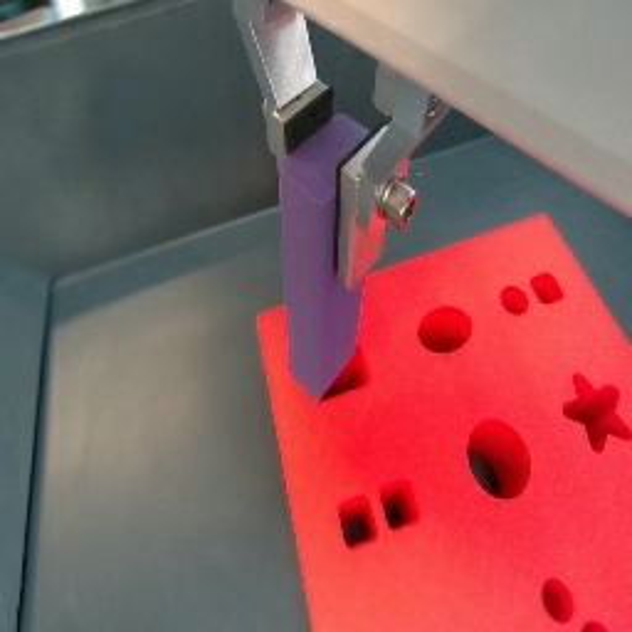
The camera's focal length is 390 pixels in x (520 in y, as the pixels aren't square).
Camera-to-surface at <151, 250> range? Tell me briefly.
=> The surface at <151, 250> sits about 36.7 cm away.
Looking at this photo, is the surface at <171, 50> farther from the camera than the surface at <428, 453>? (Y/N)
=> Y
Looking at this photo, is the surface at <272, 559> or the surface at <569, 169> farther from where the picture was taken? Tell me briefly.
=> That's the surface at <272, 559>.
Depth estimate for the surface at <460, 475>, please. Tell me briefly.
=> Approximately 22.0 cm.
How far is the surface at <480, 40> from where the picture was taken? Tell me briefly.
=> Estimated at 6.6 cm.
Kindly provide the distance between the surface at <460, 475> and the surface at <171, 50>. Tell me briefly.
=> roughly 30.3 cm
